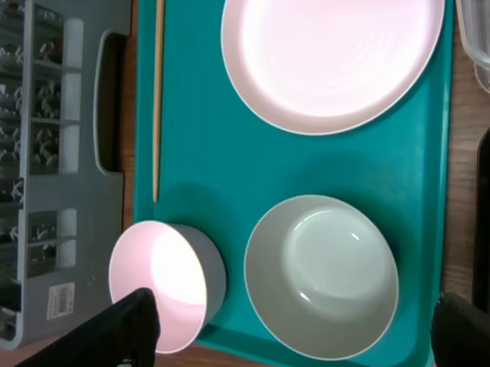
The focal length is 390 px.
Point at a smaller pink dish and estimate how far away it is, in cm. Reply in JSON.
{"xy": [165, 254], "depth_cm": 38.4}
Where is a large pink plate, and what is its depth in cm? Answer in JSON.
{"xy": [332, 18], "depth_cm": 31.7}
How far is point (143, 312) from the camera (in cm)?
8.7
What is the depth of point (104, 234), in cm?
41.9
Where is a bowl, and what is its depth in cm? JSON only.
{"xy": [321, 266], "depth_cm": 32.1}
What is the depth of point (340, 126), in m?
0.30
